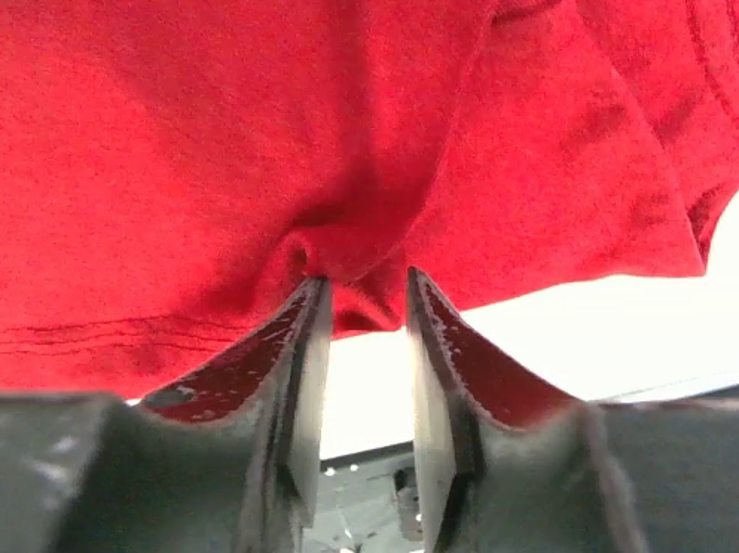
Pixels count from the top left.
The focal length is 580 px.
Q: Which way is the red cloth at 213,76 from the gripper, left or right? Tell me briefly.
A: For alignment with the red cloth at 213,76, the direction of travel is left.
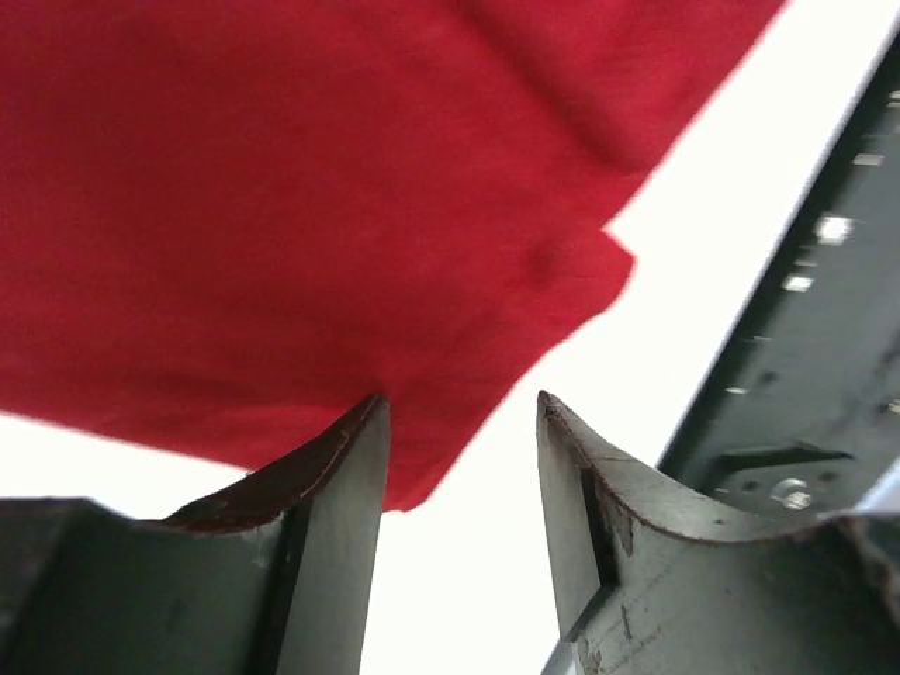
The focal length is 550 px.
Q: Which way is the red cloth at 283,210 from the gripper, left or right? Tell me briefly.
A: For alignment with the red cloth at 283,210, the direction of travel is left.
